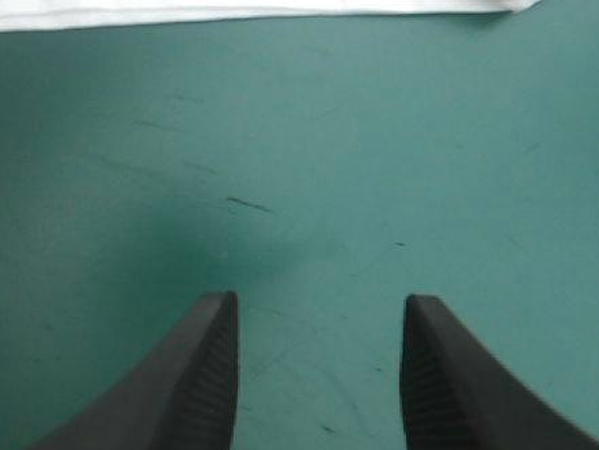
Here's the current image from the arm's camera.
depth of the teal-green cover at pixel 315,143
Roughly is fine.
~31 cm
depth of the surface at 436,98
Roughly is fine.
~32 cm
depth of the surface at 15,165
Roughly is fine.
~29 cm
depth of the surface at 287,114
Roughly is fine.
~31 cm
